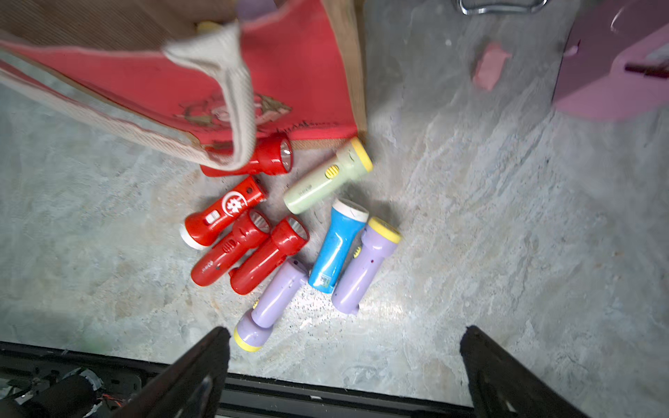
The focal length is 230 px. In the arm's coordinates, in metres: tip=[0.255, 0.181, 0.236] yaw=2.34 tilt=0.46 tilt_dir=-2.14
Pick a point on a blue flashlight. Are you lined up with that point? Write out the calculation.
Blue flashlight: at (349, 215)
Spot straight below the gripper: (358, 246)
Offset right in the picture ≈ -0.011 m
Offset up in the picture ≈ 0.037 m
Picture right, in the arm's axes = (cos(yaw), sin(yaw)) = (cos(2.34), sin(2.34)) = (-0.696, 0.718)
Picture up, in the arm's axes = (-sin(yaw), cos(yaw)) = (-0.718, -0.696)
Move = offset right × picture right + offset up × picture up = -0.011 × (-0.696, 0.718) + 0.037 × (-0.718, -0.696) = (-0.019, -0.034) m
New position = tip + move = (0.255, 0.181) + (-0.019, -0.034) = (0.236, 0.147) m
Distance to move = √((-0.019)² + (-0.034)²) = 0.039 m
Lined up (within 0.02 m)? 0.039 ≥ 0.02, so no
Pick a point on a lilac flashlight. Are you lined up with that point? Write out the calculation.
Lilac flashlight: at (379, 237)
Spot straight below the gripper: (358, 246)
Offset right in the picture ≈ 0.026 m
Offset up in the picture ≈ 0.012 m
Picture right, in the arm's axes = (cos(yaw), sin(yaw)) = (cos(2.34), sin(2.34)) = (-0.696, 0.718)
Picture up, in the arm's axes = (-sin(yaw), cos(yaw)) = (-0.718, -0.696)
Move = offset right × picture right + offset up × picture up = 0.026 × (-0.696, 0.718) + 0.012 × (-0.718, -0.696) = (-0.027, 0.010) m
New position = tip + move = (0.255, 0.181) + (-0.027, 0.010) = (0.228, 0.191) m
Distance to move = √((-0.027)² + 0.010²) = 0.029 m
Lined up (within 0.02 m)? 0.029 ≥ 0.02, so no
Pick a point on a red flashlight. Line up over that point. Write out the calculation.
Red flashlight: at (289, 237)
Spot straight below the gripper: (358, 246)
Offset right in the picture ≈ -0.089 m
Offset up in the picture ≈ 0.010 m
Picture right, in the arm's axes = (cos(yaw), sin(yaw)) = (cos(2.34), sin(2.34)) = (-0.696, 0.718)
Picture up, in the arm's axes = (-sin(yaw), cos(yaw)) = (-0.718, -0.696)
Move = offset right × picture right + offset up × picture up = -0.089 × (-0.696, 0.718) + 0.010 × (-0.718, -0.696) = (0.055, -0.071) m
New position = tip + move = (0.255, 0.181) + (0.055, -0.071) = (0.310, 0.110) m
Distance to move = √(0.055² + (-0.071)²) = 0.090 m
Already lined up (within 0.02 m)? 0.090 ≥ 0.02, so no
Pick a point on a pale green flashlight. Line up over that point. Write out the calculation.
Pale green flashlight: at (349, 164)
Spot straight below the gripper: (358, 246)
Offset right in the picture ≈ -0.011 m
Offset up in the picture ≈ 0.096 m
Picture right, in the arm's axes = (cos(yaw), sin(yaw)) = (cos(2.34), sin(2.34)) = (-0.696, 0.718)
Picture up, in the arm's axes = (-sin(yaw), cos(yaw)) = (-0.718, -0.696)
Move = offset right × picture right + offset up × picture up = -0.011 × (-0.696, 0.718) + 0.096 × (-0.718, -0.696) = (-0.061, -0.075) m
New position = tip + move = (0.255, 0.181) + (-0.061, -0.075) = (0.194, 0.106) m
Distance to move = √((-0.061)² + (-0.075)²) = 0.097 m
Already lined up (within 0.02 m)? 0.097 ≥ 0.02, so no
